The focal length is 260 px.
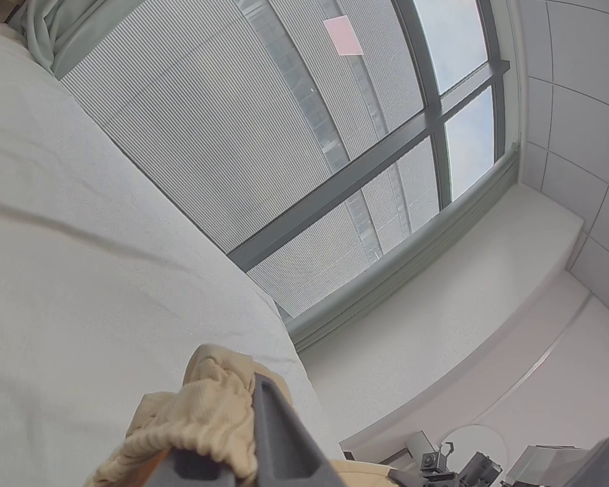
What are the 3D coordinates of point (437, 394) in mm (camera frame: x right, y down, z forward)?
(1169, 1236, 2003)

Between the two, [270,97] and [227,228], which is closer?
[270,97]

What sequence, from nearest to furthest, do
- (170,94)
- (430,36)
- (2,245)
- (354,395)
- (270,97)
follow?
(2,245), (170,94), (270,97), (430,36), (354,395)

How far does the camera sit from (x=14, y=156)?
0.904 ft

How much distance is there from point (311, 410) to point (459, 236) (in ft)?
6.45

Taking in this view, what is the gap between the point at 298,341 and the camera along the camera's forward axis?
196.5 cm

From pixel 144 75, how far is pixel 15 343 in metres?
1.07

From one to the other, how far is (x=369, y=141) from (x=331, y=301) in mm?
1122

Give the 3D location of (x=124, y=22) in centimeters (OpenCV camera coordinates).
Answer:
(-61.6, -84.8, 64.8)

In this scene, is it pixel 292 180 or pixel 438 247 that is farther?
pixel 438 247

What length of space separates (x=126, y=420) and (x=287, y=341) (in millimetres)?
1175

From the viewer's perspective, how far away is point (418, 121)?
1616 mm

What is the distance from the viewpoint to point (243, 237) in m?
1.53

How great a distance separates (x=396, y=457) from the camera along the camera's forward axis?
6.007 ft

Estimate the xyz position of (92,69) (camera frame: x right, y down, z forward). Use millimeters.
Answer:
(-769, -689, 679)

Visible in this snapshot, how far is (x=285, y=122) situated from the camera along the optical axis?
4.129 ft

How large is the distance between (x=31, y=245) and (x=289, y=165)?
127.8 centimetres

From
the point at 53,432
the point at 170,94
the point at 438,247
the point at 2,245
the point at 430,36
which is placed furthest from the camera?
the point at 438,247

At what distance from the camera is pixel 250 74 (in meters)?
1.03

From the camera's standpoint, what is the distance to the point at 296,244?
5.310 ft

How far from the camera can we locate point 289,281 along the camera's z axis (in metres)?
1.77

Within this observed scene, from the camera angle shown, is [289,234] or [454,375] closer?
[289,234]

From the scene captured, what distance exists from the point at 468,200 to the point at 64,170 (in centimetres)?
250.3
